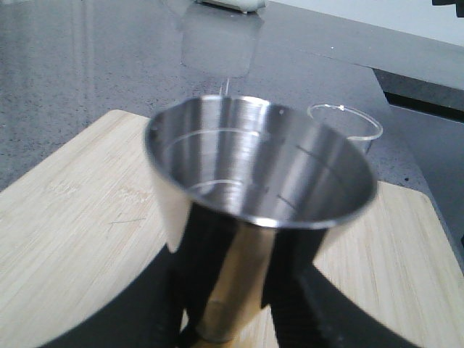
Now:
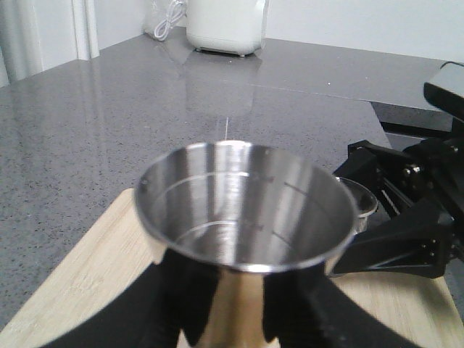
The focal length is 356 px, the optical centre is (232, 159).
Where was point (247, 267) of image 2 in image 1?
moved
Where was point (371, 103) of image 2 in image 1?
[373, 69]
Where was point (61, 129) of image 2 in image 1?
[47, 53]
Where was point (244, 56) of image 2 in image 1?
[247, 12]
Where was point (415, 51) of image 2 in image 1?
[420, 30]
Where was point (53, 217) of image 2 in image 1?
[31, 129]
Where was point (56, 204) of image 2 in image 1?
[35, 118]
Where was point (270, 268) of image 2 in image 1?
moved
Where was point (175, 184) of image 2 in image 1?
moved
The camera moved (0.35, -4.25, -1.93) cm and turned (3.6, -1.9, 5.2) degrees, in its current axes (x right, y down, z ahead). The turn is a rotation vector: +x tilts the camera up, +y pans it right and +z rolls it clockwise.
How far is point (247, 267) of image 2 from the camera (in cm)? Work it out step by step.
Match in image 1: it moved, so can't triangulate
Estimated depth ≈ 6.5 cm
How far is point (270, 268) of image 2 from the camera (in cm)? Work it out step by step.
Match in image 1: it moved, so can't triangulate
Estimated depth ≈ 6.6 cm
